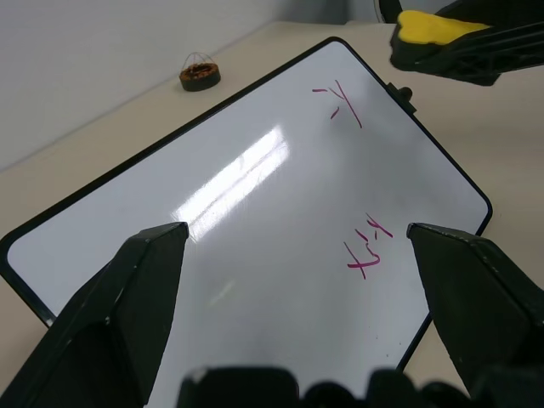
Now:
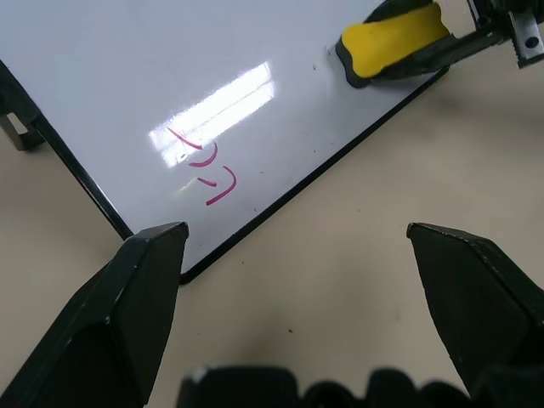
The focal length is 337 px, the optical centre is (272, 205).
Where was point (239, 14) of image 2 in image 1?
[299, 231]
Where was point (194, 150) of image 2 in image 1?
hidden
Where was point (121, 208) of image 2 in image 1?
out of view
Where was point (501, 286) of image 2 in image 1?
on the gripper
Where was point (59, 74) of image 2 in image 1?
hidden
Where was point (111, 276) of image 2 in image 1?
on the gripper
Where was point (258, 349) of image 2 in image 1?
out of view
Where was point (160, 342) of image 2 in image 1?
on the gripper
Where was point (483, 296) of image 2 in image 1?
on the gripper
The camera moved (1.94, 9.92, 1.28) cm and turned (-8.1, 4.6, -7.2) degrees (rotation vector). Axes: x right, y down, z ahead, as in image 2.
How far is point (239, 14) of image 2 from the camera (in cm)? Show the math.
Match in image 1: (299, 231)
Lens distortion: small
Corrected for the turn = (299, 231) rotated by (8.1, -4.6, 7.2) degrees = (271, 185)
Disparity in y = 185 − 14 = 171 px
Pixels from centre = 185 − 205 = -20 px
Depth = (focal length × move down − pixels from centre × move ahead) ÷ disparity = (337 × 9.92 − (-20) × 1.28) ÷ 171 = (3343.04 − (-25.6)) ÷ 171 = 3368.64 ÷ 171 = 19.7 cm
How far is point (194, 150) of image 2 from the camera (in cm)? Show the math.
Match in image 1: hidden, so can't triangulate
Depth ≈ 17.3 cm
